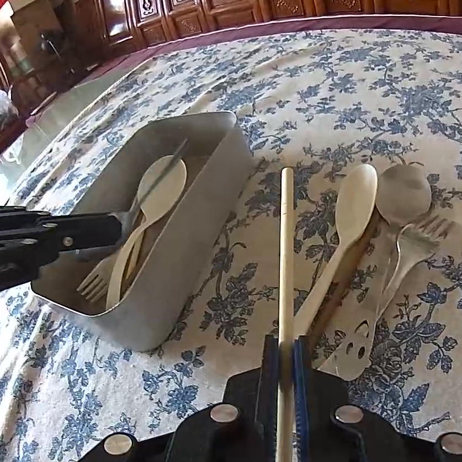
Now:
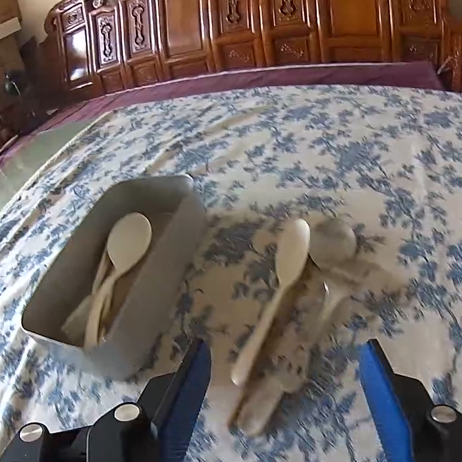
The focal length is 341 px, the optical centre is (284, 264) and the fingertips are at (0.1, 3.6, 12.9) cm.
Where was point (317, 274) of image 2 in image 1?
[385, 230]
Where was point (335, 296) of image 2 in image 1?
[408, 259]
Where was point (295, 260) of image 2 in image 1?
[358, 212]
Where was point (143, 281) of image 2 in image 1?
[171, 230]
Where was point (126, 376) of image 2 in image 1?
[148, 347]
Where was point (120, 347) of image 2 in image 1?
[141, 312]
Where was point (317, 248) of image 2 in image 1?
[385, 198]
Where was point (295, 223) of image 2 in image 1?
[359, 168]
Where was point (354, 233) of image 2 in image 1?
[428, 183]
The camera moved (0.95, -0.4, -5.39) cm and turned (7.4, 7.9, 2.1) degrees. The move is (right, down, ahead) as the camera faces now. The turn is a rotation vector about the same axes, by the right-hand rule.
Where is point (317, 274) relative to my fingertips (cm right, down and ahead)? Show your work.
In image 1: (385, 230)
Lens distortion: too large to triangulate
Depth ~ 29.6 cm
Right of the camera = (x - centre x) * depth / focal length = (317 - 284) * 29.6 / 341 = 2.9 cm
Down from the camera = (y - centre y) * depth / focal length = (274 - 264) * 29.6 / 341 = 0.9 cm
Offset = (right, down, depth) - fingertips = (2.9, 0.9, 29.6) - (0.1, 3.6, 12.9) = (2.8, -2.7, 16.7) cm
If I closed now, would that point be between the fingertips? no
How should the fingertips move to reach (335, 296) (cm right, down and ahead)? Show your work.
In image 1: (408, 259)
Lens distortion: too large to triangulate
Depth ~ 27.7 cm
Right of the camera = (x - centre x) * depth / focal length = (335 - 284) * 27.7 / 341 = 4.1 cm
Down from the camera = (y - centre y) * depth / focal length = (296 - 264) * 27.7 / 341 = 2.6 cm
Offset = (right, down, depth) - fingertips = (4.1, 2.6, 27.7) - (0.1, 3.6, 12.9) = (4.0, -1.0, 14.8) cm
If I closed now, would that point be between the fingertips? no
